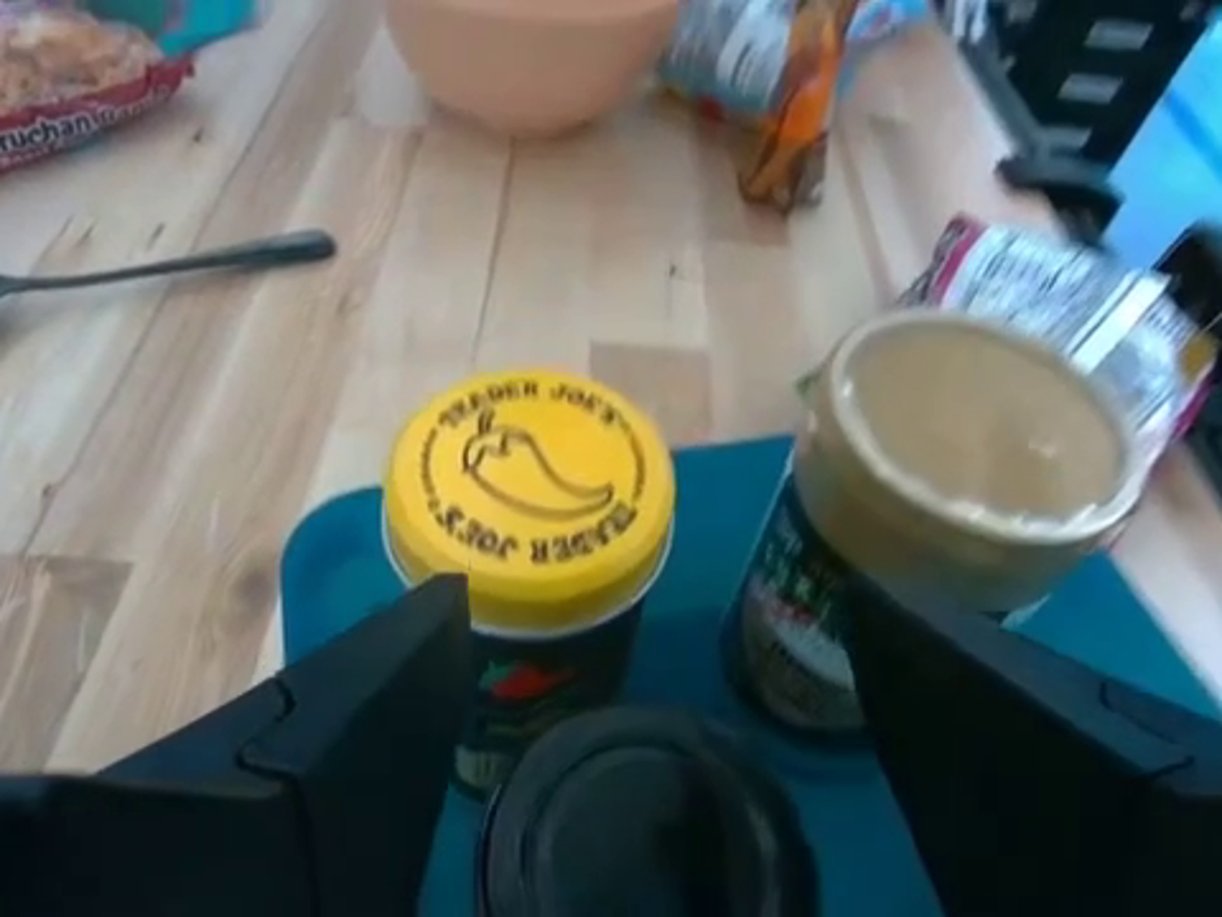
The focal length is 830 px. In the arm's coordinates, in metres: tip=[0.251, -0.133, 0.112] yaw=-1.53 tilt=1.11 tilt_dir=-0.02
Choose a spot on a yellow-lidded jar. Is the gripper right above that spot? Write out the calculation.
Yellow-lidded jar: pixel (528, 510)
Where the gripper would land: (583, 890)
Error right in the image ≈ -0.020 m
Error up in the image ≈ 0.020 m
Image right, in the arm's axes = (cos(yaw), sin(yaw)) = (cos(-1.53), sin(-1.53)) = (0.041, -0.999)
Image up, in the arm's axes = (-sin(yaw), cos(yaw)) = (0.999, 0.041)
Move = error right * image right + error up * image up = -0.020 * (0.041, -0.999) + 0.020 * (0.999, 0.041) = (0.019, 0.021) m
Target = tip + move = (0.251, -0.133) + (0.019, 0.021) = (0.270, -0.112) m
Distance to move = sqrt(0.019^2 + 0.021^2) = 0.028 m
Lined up (within 0.02 m)? 0.028 >= 0.02, so no
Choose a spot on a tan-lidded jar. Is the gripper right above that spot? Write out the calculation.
Tan-lidded jar: pixel (973, 459)
Where the gripper would land: (583, 890)
Error right in the image ≈ 0.058 m
Error up in the image ≈ 0.040 m
Image right, in the arm's axes = (cos(yaw), sin(yaw)) = (cos(-1.53), sin(-1.53)) = (0.041, -0.999)
Image up, in the arm's axes = (-sin(yaw), cos(yaw)) = (0.999, 0.041)
Move = error right * image right + error up * image up = 0.058 * (0.041, -0.999) + 0.040 * (0.999, 0.041) = (0.042, -0.056) m
Target = tip + move = (0.251, -0.133) + (0.042, -0.056) = (0.293, -0.189) m
Distance to move = sqrt(0.042^2 + (-0.056)^2) = 0.070 m
Lined up (within 0.02 m)? 0.070 >= 0.02, so no
